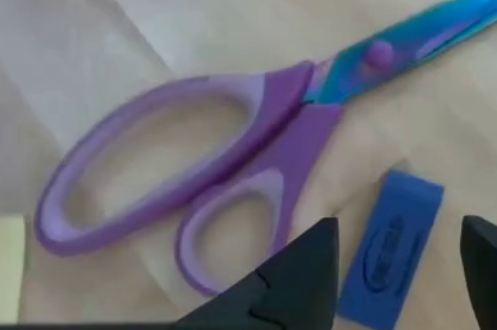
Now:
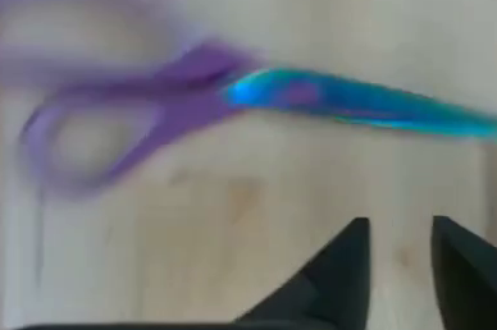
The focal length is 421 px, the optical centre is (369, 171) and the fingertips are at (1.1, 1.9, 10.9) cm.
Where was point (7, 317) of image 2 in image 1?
out of view
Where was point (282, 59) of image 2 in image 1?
[335, 49]
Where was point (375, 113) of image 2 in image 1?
[450, 30]
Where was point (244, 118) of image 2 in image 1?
[350, 121]
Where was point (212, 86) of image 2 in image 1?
[302, 108]
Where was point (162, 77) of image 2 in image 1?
[257, 129]
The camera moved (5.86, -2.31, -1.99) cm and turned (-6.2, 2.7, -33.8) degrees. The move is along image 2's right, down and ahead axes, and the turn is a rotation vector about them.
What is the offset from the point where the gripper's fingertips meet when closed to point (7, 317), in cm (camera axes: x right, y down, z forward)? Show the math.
Match in image 1: out of view, so can't triangulate
Estimated depth ≈ 14.6 cm
Right of the camera ≈ -12.8 cm
Down from the camera ≈ 5.2 cm
From the fingertips = (right, down, depth) - fingertips = (-12.8, 5.2, 14.6) - (1.1, 1.9, 10.9) = (-13.9, 3.3, 3.7) cm
Between the fingers? no
